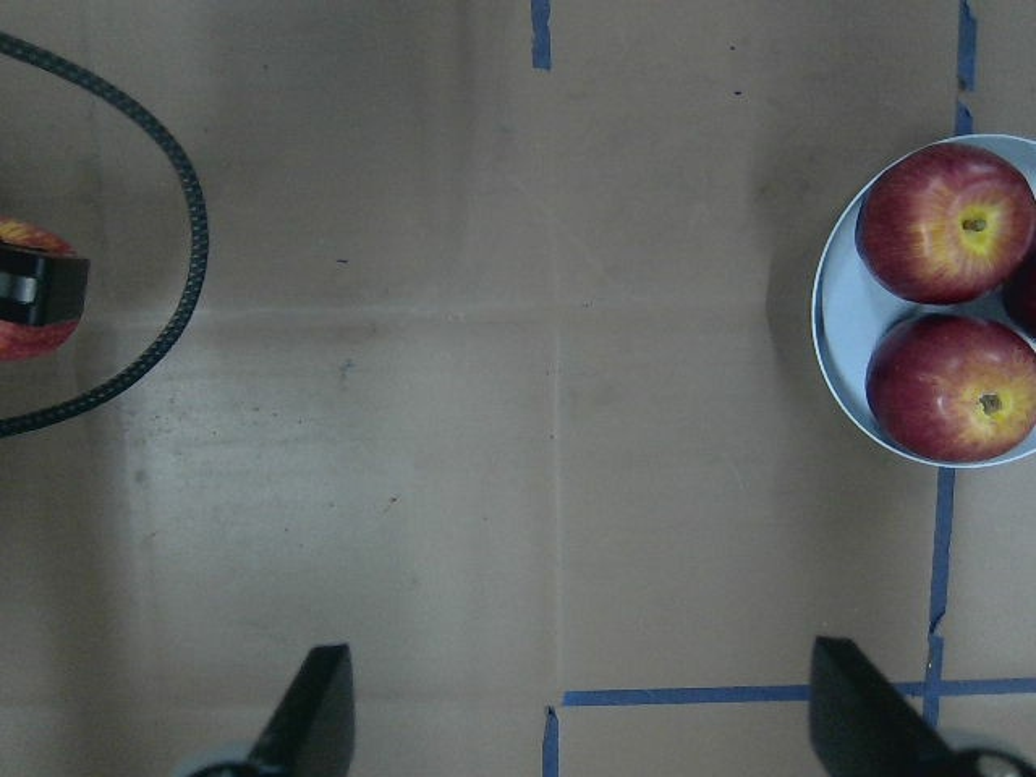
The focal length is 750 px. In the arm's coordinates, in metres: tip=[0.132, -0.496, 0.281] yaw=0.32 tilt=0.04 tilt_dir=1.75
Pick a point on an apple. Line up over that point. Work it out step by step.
Apple: pixel (947, 217)
Going straight down, the gripper lands at: (540, 453)
Offset right in the image ≈ 0.195 m
Offset up in the image ≈ 0.121 m
Image right, in the arm's axes = (cos(yaw), sin(yaw)) = (cos(0.32), sin(0.32)) = (0.949, 0.315)
Image up, in the arm's axes = (-sin(yaw), cos(yaw)) = (-0.315, 0.949)
Move = offset right × image right + offset up × image up = 0.195 × (0.949, 0.315) + 0.121 × (-0.315, 0.949) = (0.147, 0.176) m
Goal = tip + move = (0.132, -0.496) + (0.147, 0.176) = (0.279, -0.320) m
Distance to move = √(0.147² + 0.176²) = 0.229 m
Already lined up (within 0.02 m)? 0.229 ≥ 0.02, so no
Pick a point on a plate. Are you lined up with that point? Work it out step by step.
Plate: pixel (853, 308)
Going straight down, the gripper lands at: (540, 453)
Offset right in the image ≈ 0.179 m
Offset up in the image ≈ 0.081 m
Image right, in the arm's axes = (cos(yaw), sin(yaw)) = (cos(0.32), sin(0.32)) = (0.949, 0.315)
Image up, in the arm's axes = (-sin(yaw), cos(yaw)) = (-0.315, 0.949)
Move = offset right × image right + offset up × image up = 0.179 × (0.949, 0.315) + 0.081 × (-0.315, 0.949) = (0.144, 0.133) m
Goal = tip + move = (0.132, -0.496) + (0.144, 0.133) = (0.276, -0.363) m
Distance to move = √(0.144² + 0.133²) = 0.196 m
Lined up (within 0.02 m)? 0.196 ≥ 0.02, so no
